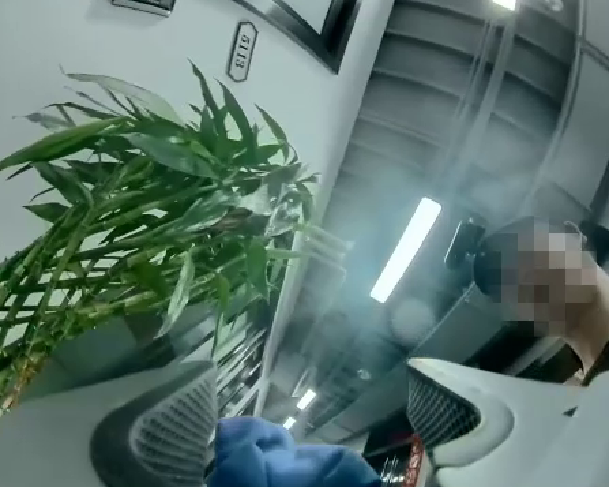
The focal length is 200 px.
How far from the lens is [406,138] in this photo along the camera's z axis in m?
1.806

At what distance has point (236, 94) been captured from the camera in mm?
777

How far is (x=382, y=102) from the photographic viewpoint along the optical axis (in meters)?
1.804

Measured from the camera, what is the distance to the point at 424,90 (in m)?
1.564

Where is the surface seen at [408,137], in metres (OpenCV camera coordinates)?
(1.006, -1.072, 1.797)

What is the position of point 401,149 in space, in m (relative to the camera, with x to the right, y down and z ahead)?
(0.957, -0.963, 1.868)

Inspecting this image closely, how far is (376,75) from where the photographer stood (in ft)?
5.661

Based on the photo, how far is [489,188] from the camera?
5.001ft

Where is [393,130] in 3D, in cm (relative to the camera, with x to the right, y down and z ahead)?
(87.2, -115.4, 184.7)

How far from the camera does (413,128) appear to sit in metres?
1.743

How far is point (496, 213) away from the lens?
5.067 feet

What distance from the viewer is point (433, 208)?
1618 mm
